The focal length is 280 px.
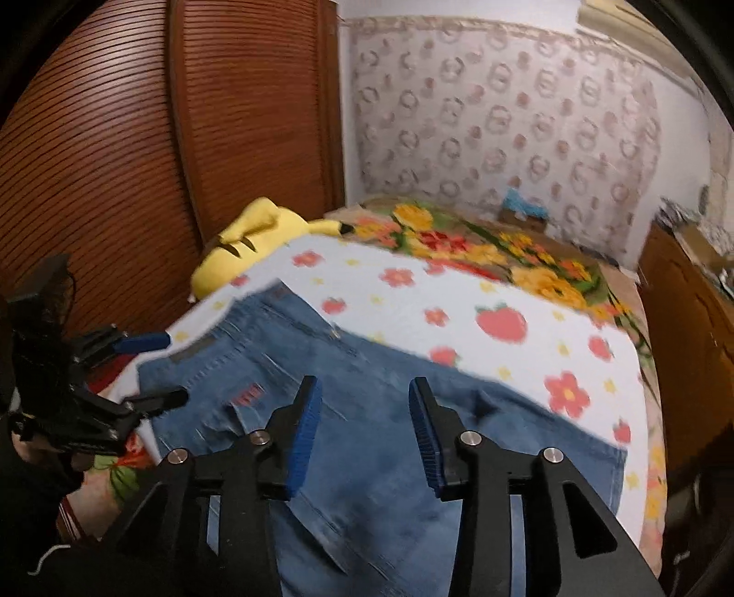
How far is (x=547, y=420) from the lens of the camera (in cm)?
22.6

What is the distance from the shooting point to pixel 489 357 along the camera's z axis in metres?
0.303

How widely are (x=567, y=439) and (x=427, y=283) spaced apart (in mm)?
278

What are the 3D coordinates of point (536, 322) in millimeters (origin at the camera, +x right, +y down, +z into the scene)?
(225, 12, 338)

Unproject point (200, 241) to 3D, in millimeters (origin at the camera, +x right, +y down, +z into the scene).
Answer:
(-523, -223, 782)

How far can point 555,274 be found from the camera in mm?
896

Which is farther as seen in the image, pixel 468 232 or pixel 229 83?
pixel 468 232

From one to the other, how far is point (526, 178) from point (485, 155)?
1.074ft

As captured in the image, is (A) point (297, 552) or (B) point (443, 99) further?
(B) point (443, 99)

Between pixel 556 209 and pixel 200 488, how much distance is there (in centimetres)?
221.0

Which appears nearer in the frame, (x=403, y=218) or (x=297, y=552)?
(x=297, y=552)

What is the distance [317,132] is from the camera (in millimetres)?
1107

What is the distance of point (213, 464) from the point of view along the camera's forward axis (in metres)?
0.068

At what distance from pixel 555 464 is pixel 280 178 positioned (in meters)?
1.177

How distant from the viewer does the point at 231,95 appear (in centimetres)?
64.5

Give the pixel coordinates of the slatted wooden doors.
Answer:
(138, 138)

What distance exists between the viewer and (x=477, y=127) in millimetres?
1581

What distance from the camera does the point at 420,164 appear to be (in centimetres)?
191.5
